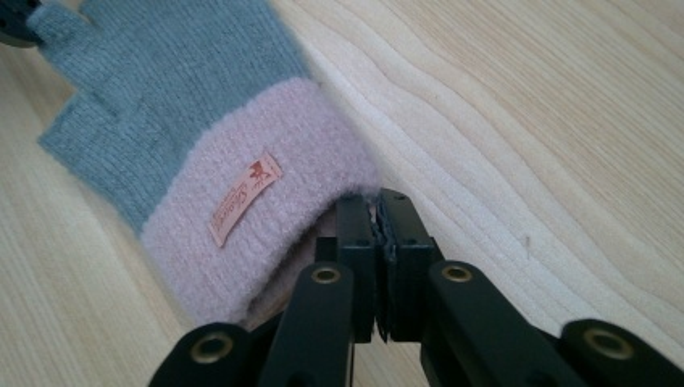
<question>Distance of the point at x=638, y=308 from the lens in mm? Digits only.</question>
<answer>137</answer>
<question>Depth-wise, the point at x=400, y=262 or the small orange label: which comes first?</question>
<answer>point at x=400, y=262</answer>
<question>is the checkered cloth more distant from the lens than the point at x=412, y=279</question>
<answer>Not in view.</answer>
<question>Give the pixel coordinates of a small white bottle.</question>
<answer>Not found.</answer>
